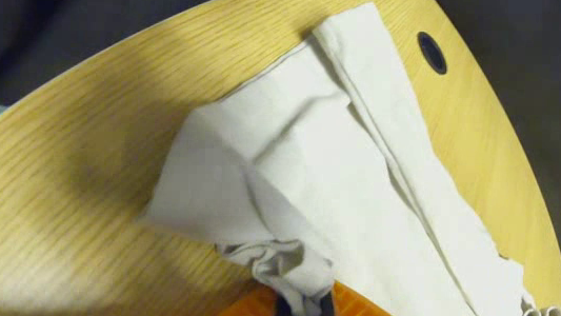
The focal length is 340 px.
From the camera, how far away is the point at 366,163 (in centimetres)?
20.5

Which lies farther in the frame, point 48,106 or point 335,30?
point 335,30

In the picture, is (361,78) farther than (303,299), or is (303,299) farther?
(361,78)

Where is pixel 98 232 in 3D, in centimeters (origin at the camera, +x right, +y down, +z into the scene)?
(-7.5, 3.5, 12.1)

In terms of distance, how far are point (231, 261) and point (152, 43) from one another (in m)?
0.129

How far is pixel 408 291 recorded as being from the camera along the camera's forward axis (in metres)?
0.194

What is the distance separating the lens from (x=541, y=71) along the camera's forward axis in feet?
1.229

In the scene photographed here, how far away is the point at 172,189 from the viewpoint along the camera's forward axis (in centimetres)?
14.0

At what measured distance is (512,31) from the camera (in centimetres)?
36.6

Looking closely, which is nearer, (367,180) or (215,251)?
(215,251)

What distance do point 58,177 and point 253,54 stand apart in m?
0.135

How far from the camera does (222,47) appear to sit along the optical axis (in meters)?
0.183

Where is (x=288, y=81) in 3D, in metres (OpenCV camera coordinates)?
(0.005, -0.052, 0.196)

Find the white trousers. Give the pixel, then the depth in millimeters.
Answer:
(327,171), 187 millimeters

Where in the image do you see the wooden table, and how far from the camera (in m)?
(54,224), 0.111 m

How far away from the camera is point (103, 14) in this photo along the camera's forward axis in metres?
0.431

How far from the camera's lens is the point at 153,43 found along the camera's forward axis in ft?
0.517

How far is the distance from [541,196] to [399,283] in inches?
22.13
